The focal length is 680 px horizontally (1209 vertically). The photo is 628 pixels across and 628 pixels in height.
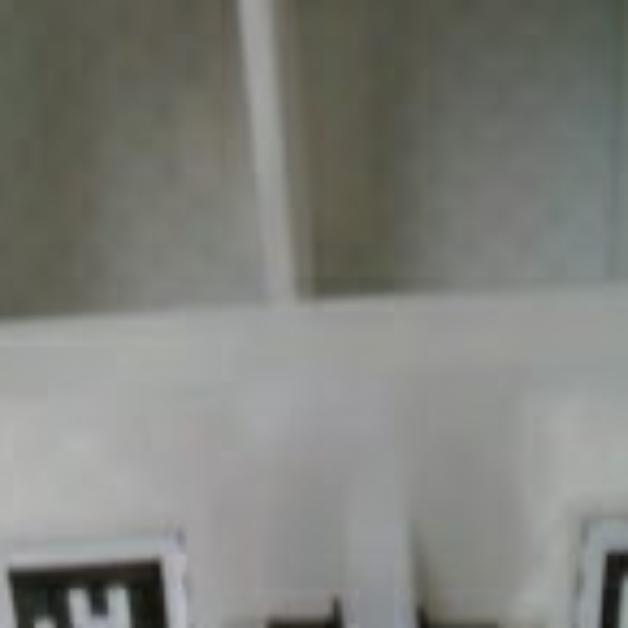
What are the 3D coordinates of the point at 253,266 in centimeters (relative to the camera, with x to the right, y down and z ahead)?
(-1.2, -0.5, 13.4)

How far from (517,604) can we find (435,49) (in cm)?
6.7

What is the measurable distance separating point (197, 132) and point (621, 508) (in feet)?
0.278

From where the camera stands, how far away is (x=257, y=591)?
7.3cm

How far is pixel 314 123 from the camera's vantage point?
127 mm

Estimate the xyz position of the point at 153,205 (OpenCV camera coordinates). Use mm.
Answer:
(-31, -12, 132)

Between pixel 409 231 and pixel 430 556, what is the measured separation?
0.210ft

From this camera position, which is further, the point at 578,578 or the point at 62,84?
the point at 62,84

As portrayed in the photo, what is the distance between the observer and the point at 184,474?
0.070 meters

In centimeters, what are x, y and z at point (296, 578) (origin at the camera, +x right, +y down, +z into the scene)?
(-0.2, 1.6, 7.2)

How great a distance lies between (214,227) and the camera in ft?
0.435

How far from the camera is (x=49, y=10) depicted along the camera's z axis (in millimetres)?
124

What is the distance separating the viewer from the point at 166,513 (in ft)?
0.233

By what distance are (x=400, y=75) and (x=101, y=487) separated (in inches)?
2.91

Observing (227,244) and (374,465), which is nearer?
(374,465)

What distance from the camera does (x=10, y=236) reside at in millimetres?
134

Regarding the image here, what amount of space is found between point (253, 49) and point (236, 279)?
53mm

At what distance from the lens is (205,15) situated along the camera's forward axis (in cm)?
12.3

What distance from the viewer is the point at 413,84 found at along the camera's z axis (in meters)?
0.124

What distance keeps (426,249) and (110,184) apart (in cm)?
6.1
